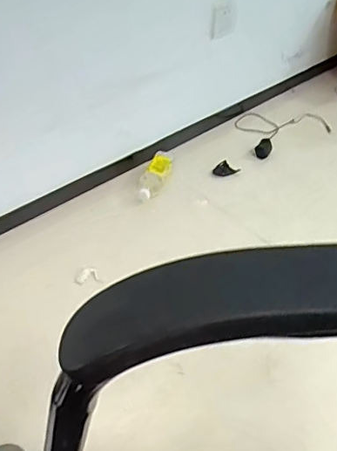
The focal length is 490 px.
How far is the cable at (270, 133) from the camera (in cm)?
153.2
